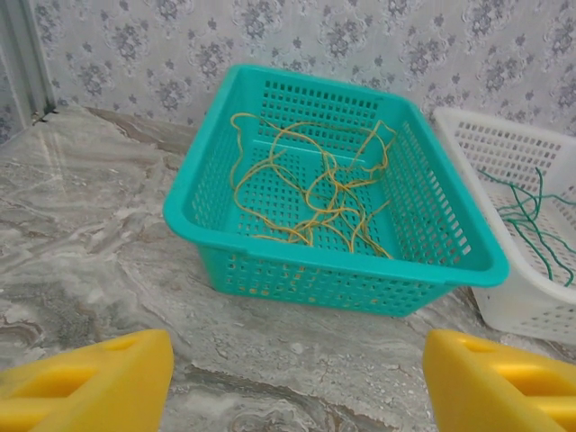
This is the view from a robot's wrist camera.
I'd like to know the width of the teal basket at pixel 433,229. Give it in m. 0.262
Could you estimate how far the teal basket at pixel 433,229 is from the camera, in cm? 35.8
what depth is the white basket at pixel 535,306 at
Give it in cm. 28.9
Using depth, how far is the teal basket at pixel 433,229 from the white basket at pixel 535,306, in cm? 10.9
